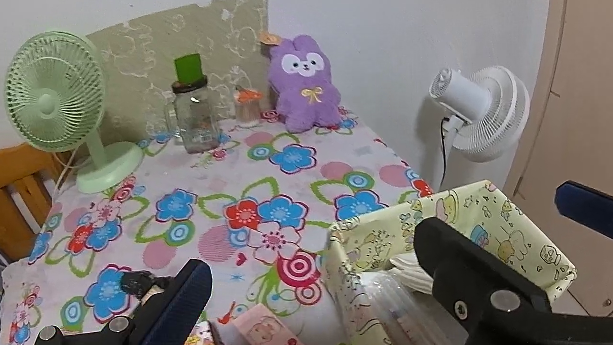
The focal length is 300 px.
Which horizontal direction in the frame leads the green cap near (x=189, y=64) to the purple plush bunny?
right

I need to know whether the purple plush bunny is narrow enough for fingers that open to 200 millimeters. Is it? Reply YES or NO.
YES

